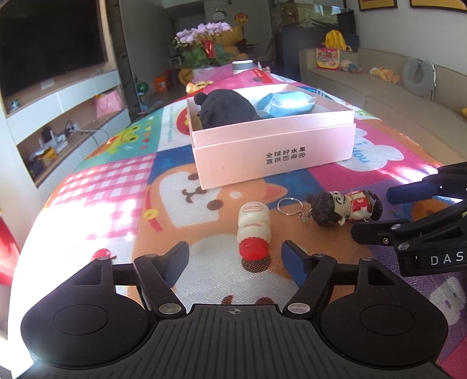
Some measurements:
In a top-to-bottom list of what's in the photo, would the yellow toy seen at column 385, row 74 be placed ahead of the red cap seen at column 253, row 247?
Yes.
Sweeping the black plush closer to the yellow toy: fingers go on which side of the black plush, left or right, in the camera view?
Left.
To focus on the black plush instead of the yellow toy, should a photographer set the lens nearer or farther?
Nearer.
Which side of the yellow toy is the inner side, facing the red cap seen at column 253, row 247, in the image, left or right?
Left.
